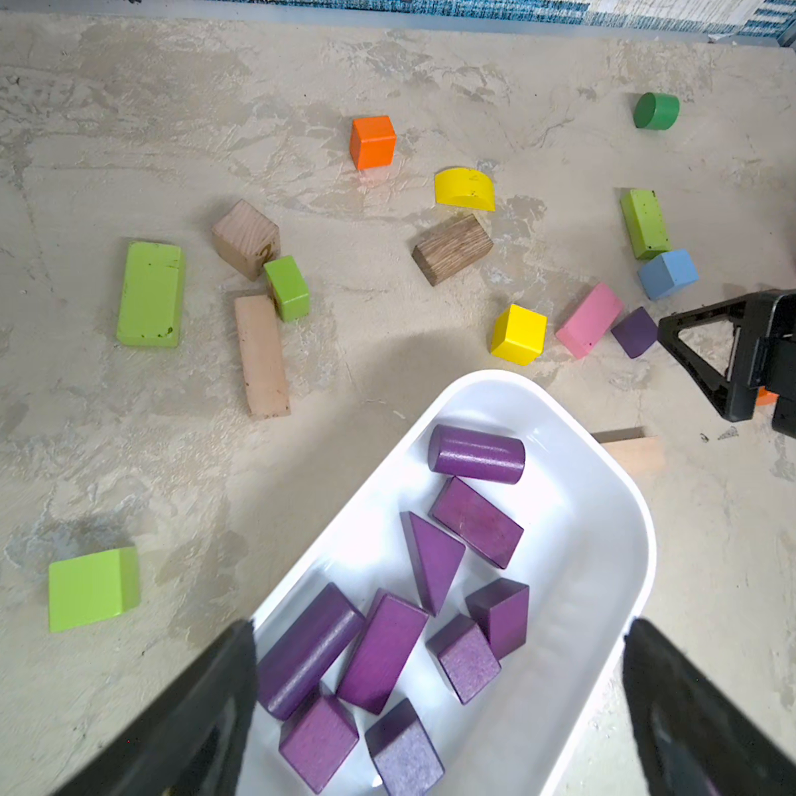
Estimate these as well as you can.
If the storage bin near (621, 495) gets towed away from the middle of the image, which side goes first, left or right? -> right
If a spotlight crossed the photo starting at the right edge, would it light the storage bin near (621, 495) before or after lighting the centre? -> before
